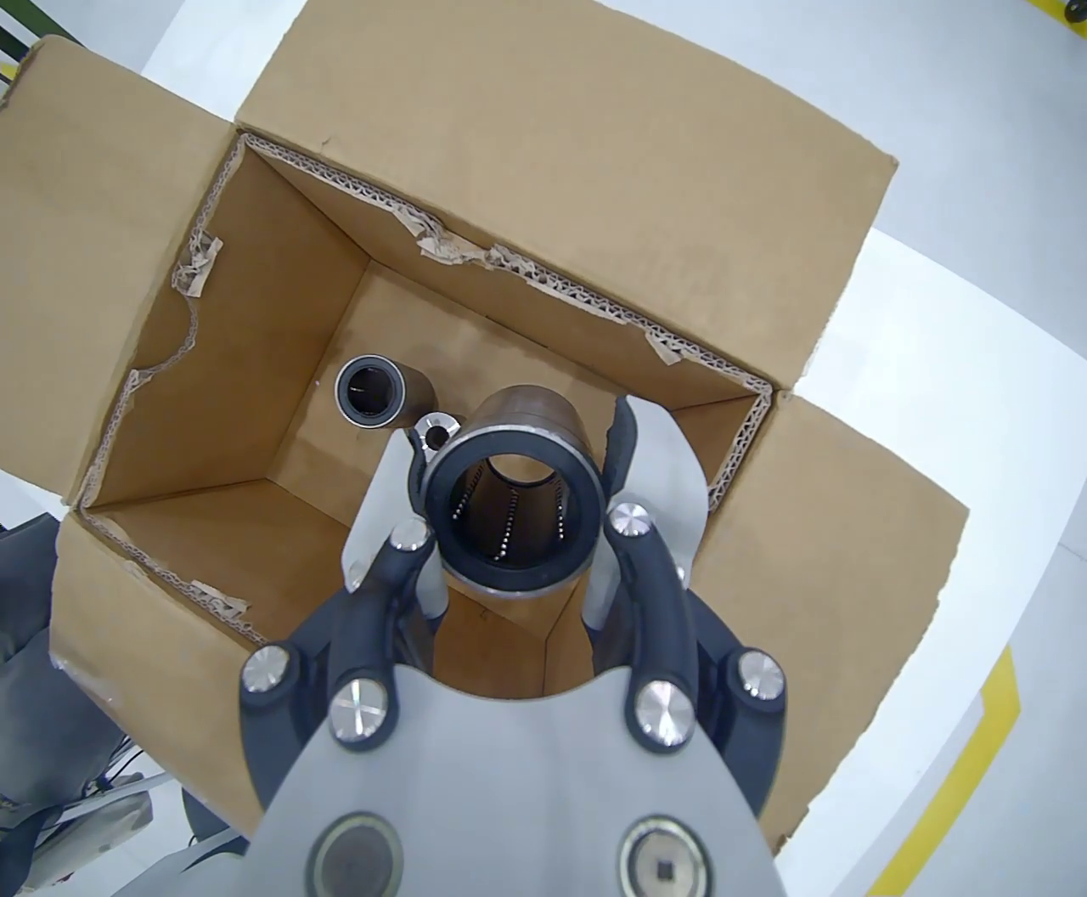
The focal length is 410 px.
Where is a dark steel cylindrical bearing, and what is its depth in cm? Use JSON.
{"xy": [379, 393], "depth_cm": 30.7}
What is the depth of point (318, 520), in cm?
33.8
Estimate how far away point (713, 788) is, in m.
0.05
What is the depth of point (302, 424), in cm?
35.7
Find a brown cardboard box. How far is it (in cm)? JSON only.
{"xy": [488, 194], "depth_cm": 18.2}
